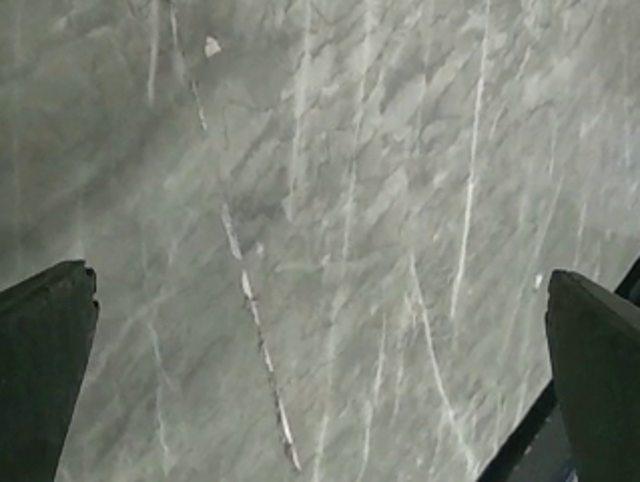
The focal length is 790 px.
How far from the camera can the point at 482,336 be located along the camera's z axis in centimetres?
35.6

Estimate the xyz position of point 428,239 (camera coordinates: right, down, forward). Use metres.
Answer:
(0.042, -0.001, 0.302)

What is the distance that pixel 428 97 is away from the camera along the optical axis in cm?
27.9

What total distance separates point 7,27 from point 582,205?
32.7 cm

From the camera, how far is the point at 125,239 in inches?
7.63

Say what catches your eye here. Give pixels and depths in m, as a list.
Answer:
- table (313, 448): 0.276 m

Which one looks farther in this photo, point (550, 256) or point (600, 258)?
point (600, 258)

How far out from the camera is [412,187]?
28.5 cm

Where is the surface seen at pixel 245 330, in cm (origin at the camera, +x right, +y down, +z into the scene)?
(-2.2, 2.6, 23.5)

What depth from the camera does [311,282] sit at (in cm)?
25.3

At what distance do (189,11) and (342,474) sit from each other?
0.588ft

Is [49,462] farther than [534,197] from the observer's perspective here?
No

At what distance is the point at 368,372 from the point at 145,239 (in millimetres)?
120

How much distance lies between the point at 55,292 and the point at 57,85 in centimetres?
5.8

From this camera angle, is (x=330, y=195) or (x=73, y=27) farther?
(x=330, y=195)

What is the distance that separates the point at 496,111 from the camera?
1.048 ft

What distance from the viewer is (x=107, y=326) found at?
0.643 ft

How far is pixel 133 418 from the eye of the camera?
20.9 centimetres
